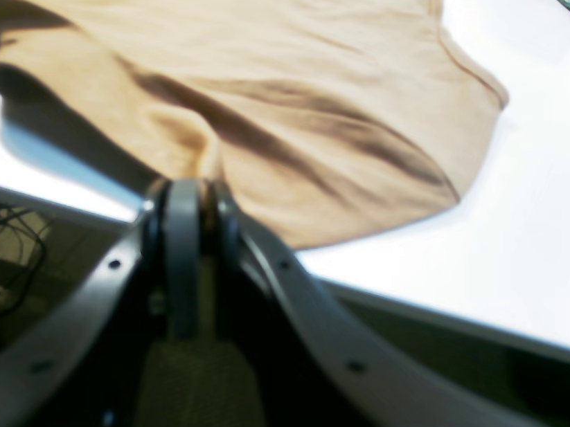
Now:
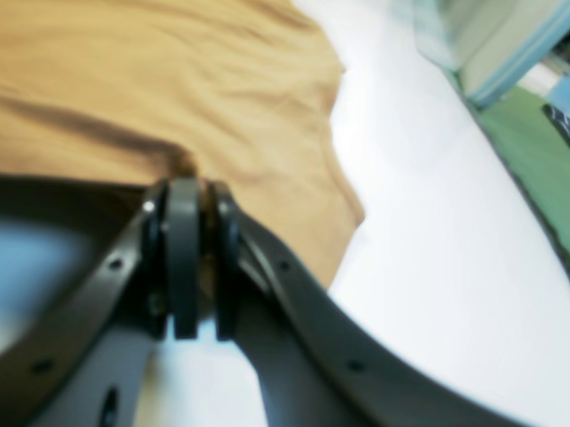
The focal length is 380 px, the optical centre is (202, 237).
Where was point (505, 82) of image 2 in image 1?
out of view
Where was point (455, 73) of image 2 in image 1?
out of view
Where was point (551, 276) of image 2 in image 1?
out of view
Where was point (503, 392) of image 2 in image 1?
out of view
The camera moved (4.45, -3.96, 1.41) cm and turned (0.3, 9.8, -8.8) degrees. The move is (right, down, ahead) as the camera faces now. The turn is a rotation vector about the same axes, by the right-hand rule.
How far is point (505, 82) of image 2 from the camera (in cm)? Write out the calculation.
Same point in image 1: out of view, so can't triangulate
Depth by eye ≈ 42.9 cm
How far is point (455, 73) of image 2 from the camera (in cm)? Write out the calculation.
Same point in image 1: out of view, so can't triangulate
Depth by eye ≈ 51.8 cm
